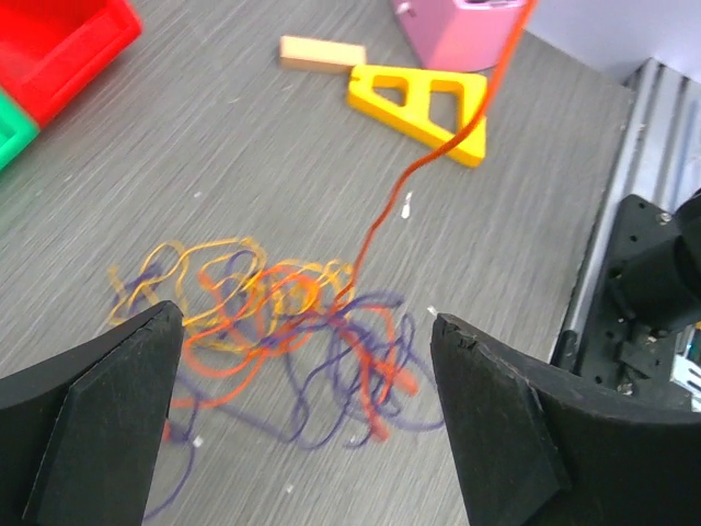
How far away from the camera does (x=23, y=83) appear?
29.0cm

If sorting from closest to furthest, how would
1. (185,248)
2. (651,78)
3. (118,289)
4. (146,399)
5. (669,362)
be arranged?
(146,399) → (118,289) → (185,248) → (669,362) → (651,78)

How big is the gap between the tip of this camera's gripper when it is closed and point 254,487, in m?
0.180

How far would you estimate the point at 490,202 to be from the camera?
414mm

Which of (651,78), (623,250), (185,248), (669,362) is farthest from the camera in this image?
(651,78)

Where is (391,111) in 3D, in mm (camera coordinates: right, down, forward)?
(34, -129, 406)

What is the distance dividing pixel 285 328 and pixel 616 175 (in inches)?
13.85

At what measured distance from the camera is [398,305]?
353 mm

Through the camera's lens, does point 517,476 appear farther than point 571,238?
No

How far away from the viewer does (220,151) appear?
0.365m

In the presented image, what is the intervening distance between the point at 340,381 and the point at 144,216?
0.180 m

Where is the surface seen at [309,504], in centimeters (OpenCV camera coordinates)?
(-2.5, 14.6, 28.4)

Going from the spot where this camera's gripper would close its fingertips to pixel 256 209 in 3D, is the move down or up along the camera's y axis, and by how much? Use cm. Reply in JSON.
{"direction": "up", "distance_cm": 5.9}

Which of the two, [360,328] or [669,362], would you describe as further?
[669,362]

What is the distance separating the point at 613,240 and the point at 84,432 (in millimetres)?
440

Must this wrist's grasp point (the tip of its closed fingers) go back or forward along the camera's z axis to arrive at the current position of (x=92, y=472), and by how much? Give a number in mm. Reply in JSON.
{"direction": "back", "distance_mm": 64}

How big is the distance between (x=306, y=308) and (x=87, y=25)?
0.256 m

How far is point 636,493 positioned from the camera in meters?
0.060

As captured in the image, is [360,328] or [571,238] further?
[571,238]

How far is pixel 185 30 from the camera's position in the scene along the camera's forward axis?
1.327ft

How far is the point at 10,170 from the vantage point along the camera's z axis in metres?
0.315

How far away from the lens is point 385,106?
406mm

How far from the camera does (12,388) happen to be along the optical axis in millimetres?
77

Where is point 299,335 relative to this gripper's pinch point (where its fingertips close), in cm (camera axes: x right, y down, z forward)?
(-2.1, 3.1, 17.5)

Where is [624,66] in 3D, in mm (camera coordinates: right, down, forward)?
(317, -228, 569)

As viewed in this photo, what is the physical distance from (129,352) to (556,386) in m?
0.087

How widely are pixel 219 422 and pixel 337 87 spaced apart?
0.297 meters
